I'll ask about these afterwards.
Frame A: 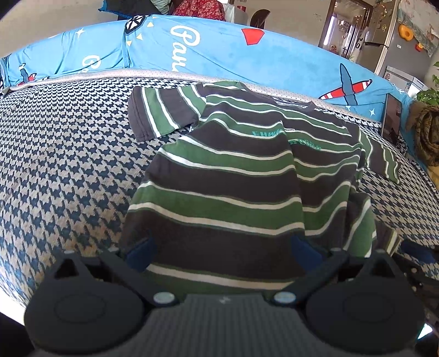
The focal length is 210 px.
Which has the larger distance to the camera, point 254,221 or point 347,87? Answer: point 347,87
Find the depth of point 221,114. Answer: Point 221,114 sits about 30.4 centimeters away.
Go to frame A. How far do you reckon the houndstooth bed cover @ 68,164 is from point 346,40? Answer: They're about 509.5 centimeters apart.
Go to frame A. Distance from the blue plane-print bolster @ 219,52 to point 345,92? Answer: 37.2 centimeters or so.
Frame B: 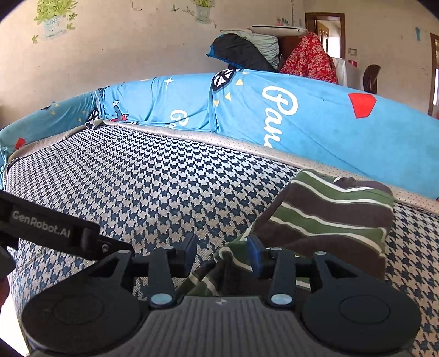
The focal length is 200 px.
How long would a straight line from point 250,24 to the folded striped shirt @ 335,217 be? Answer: I get 227.2 centimeters.
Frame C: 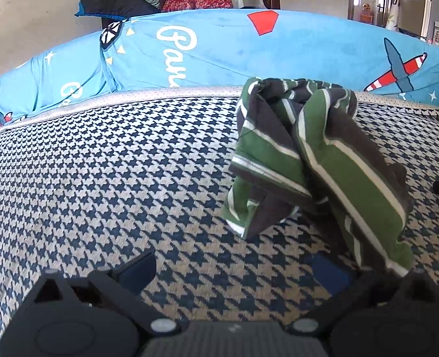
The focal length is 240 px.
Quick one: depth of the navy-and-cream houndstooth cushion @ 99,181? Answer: About 29.3 centimeters.
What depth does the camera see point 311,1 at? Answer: Roughly 267.5 centimeters from the viewpoint.
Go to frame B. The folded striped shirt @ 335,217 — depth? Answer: Somewhere near 22.8 centimeters.
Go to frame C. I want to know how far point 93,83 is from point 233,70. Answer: Estimated: 30.8 centimeters.
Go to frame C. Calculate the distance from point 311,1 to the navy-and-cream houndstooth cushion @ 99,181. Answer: It comes to 386.8 centimeters.
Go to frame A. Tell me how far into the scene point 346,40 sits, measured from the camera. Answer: Looks like 295.8 centimeters.
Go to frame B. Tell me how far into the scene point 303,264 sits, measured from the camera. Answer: Point 303,264 sits about 8.3 centimeters away.
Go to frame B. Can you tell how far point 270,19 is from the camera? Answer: The depth is 172.7 centimeters.
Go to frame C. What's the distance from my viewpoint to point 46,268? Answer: About 20.1 centimeters from the camera.
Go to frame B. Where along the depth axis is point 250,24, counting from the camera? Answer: Roughly 162.0 centimeters.
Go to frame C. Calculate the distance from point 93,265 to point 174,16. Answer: About 45.3 centimeters.
